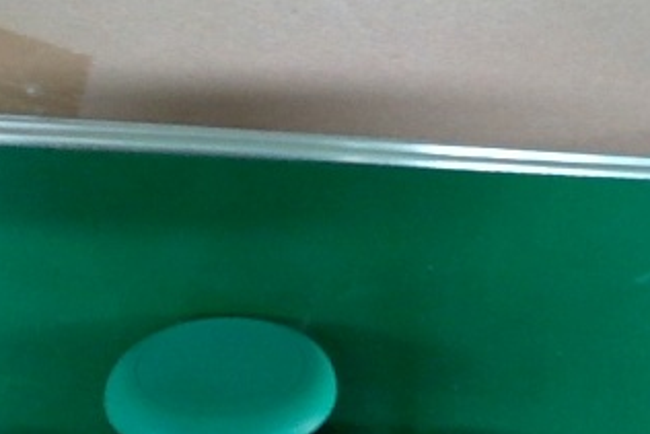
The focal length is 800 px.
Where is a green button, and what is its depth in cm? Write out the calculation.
Location: (225, 389)
Edge pixels: (105, 392), (336, 392)
Size in the image = 336 - 105 = 231 px
Physical size ~ 3.8 cm
Depth = focal length * physical size / size in the image = 800 * 3.8 / 231 = 13.2 cm
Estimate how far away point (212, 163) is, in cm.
14.3
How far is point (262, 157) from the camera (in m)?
0.143
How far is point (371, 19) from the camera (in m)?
0.204
